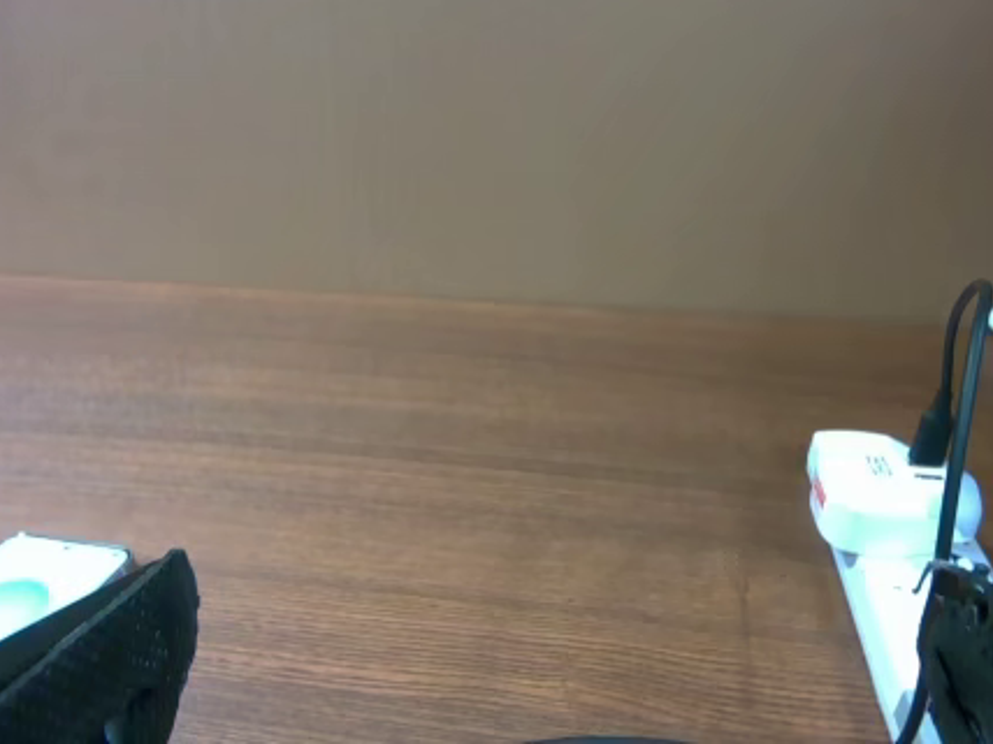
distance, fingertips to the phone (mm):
345
